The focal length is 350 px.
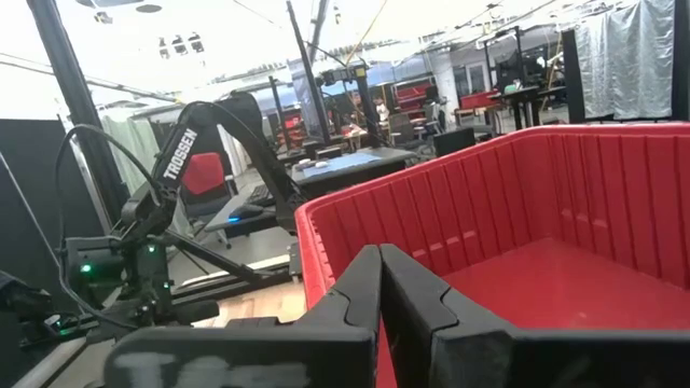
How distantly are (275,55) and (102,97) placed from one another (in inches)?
88.39

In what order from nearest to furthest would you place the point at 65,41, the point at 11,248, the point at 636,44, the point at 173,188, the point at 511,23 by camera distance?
the point at 173,188 → the point at 65,41 → the point at 11,248 → the point at 636,44 → the point at 511,23

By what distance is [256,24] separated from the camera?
482.0 cm

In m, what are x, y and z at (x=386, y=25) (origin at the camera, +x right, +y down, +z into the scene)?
(0.607, -2.529, 5.160)

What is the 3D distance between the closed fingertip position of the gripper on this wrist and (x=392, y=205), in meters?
0.474

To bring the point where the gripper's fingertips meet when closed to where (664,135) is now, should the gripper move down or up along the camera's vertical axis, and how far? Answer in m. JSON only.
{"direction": "up", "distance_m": 0.090}

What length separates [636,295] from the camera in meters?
0.452

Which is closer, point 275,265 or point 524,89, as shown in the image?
point 275,265

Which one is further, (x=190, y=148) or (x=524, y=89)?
(x=524, y=89)

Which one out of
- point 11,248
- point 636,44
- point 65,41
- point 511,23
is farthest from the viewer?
point 511,23

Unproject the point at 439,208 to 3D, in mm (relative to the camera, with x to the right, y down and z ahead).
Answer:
(160, 22, 597)

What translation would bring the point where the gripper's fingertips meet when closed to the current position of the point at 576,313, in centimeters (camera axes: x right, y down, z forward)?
(29.0, 13.4, 34.1)

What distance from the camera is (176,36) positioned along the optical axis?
463.8 cm

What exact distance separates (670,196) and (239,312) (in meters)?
0.707

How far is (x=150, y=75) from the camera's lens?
462.1 centimetres

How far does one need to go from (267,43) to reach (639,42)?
4690mm

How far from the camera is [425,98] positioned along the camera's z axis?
5.601m

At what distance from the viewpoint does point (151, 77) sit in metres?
4.636

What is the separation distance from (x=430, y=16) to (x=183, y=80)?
3723 mm

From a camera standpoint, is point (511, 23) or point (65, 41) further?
point (511, 23)

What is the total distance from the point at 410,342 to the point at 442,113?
5.782m

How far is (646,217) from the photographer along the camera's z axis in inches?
17.99

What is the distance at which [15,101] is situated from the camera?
9.353 ft

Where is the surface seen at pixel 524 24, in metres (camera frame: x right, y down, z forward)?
(2.793, -2.680, 5.405)

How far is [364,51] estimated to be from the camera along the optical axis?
17.007 ft

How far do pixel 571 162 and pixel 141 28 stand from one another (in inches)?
206.46

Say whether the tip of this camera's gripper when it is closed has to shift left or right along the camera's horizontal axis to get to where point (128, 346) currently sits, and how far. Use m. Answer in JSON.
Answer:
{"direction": "left", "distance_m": 0.032}
